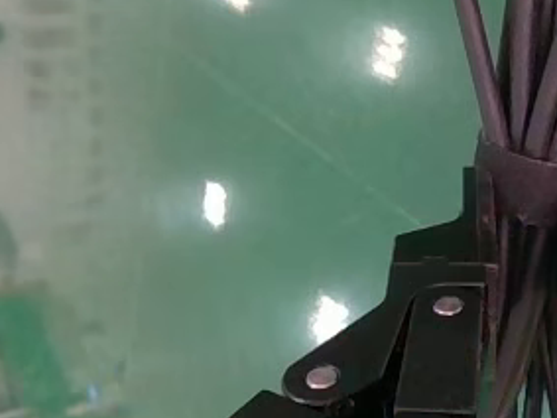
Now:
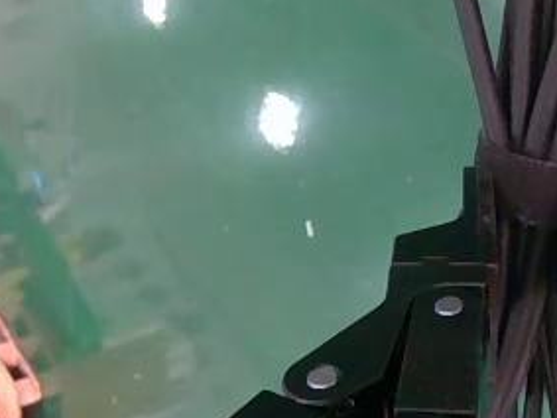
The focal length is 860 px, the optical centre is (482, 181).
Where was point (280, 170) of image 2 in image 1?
hidden
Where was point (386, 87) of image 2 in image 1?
hidden
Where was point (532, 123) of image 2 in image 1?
on the gripper
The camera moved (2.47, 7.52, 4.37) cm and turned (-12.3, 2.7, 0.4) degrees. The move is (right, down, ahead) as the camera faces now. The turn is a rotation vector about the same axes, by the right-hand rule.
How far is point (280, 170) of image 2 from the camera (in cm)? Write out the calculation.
Same point in image 1: hidden, so can't triangulate
Depth by eye ≈ 84.2 cm
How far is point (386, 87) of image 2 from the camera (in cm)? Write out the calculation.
Same point in image 1: hidden, so can't triangulate
Depth by eye ≈ 69.3 cm
